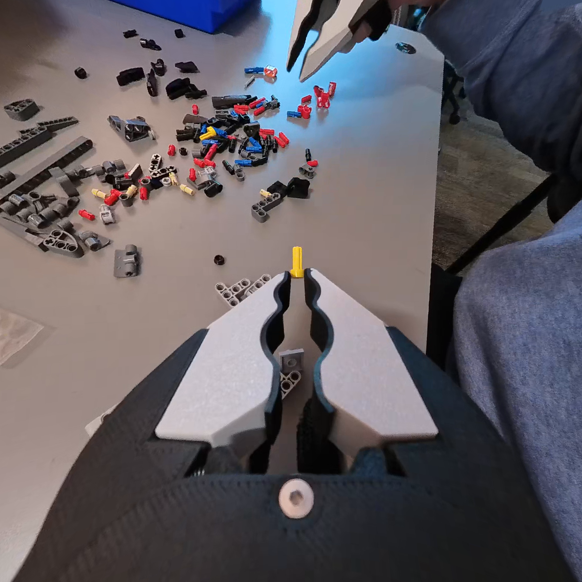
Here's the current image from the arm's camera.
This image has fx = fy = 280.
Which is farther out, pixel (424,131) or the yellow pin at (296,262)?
pixel (424,131)
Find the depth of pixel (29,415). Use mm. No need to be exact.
~158 mm
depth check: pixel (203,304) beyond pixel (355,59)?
no
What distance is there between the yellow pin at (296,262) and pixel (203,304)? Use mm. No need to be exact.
~89 mm
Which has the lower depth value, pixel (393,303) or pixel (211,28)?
pixel (393,303)
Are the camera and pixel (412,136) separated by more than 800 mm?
no
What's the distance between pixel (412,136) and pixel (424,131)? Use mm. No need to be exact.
~24 mm
